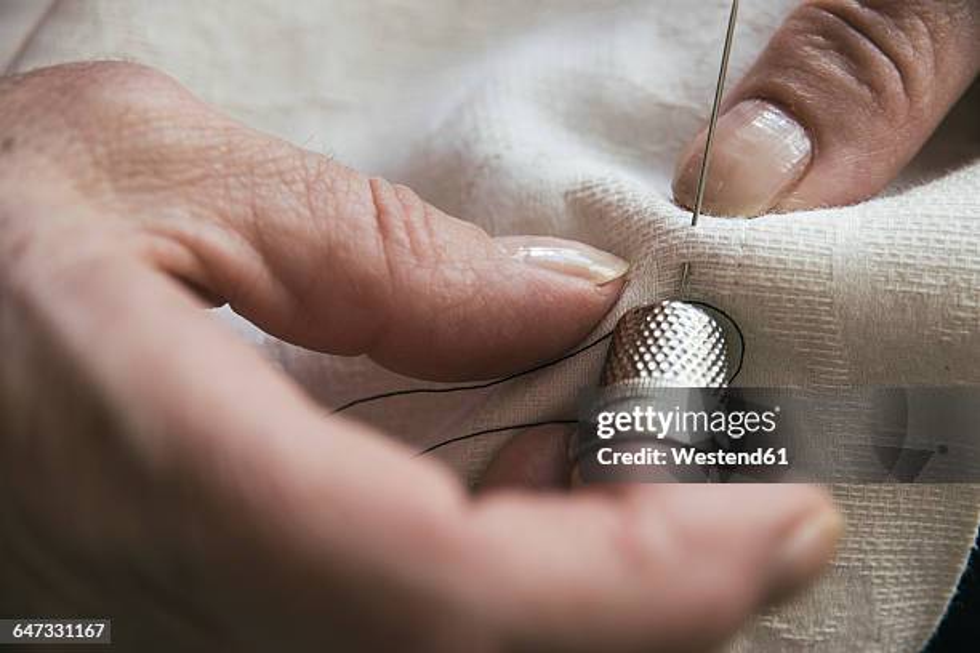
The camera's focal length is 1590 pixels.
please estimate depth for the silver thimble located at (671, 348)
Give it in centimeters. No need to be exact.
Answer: 22 cm
